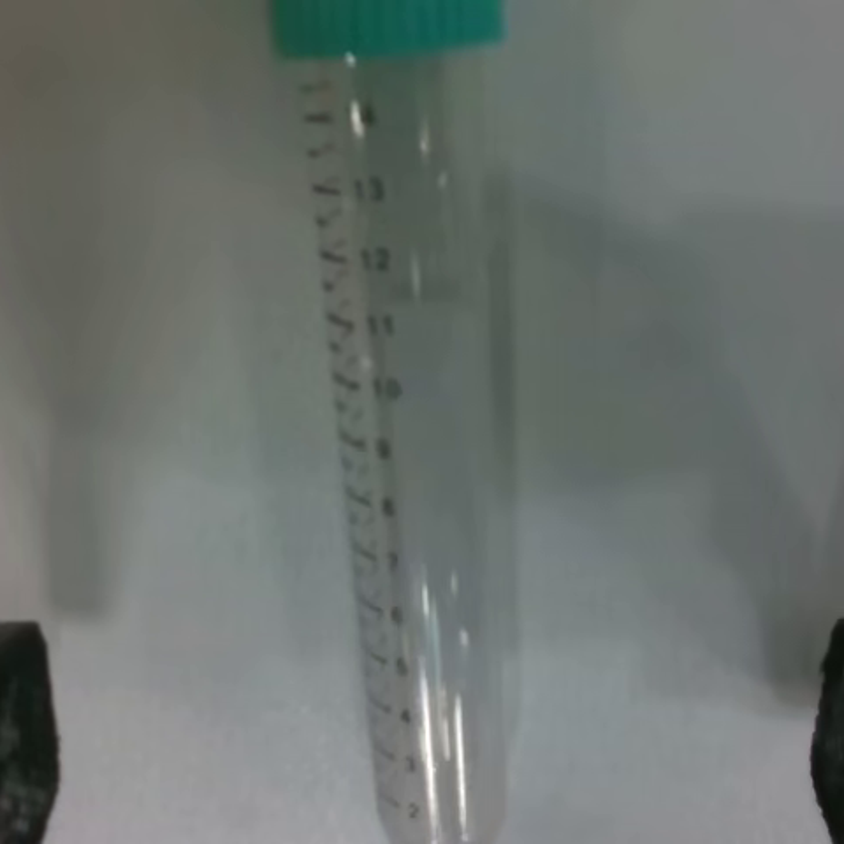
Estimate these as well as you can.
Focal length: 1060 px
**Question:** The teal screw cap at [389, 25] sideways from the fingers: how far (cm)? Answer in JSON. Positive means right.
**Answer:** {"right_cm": -0.5}

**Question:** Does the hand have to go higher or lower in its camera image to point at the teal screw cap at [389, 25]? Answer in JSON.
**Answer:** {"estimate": "up"}

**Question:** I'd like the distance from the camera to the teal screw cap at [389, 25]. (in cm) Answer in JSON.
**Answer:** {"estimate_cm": 9.1}

